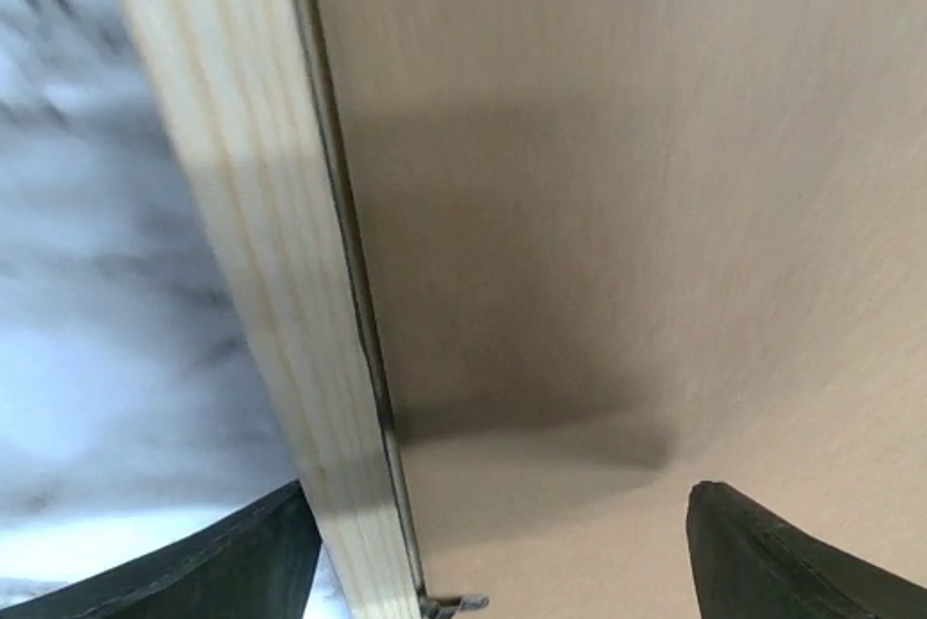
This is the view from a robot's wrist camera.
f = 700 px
Taken left-right from the claw, the small metal clip at (440, 609) is located 21 mm to the left.
Relative to the camera, the small metal clip at (440, 609) sits at a depth of 192 mm.
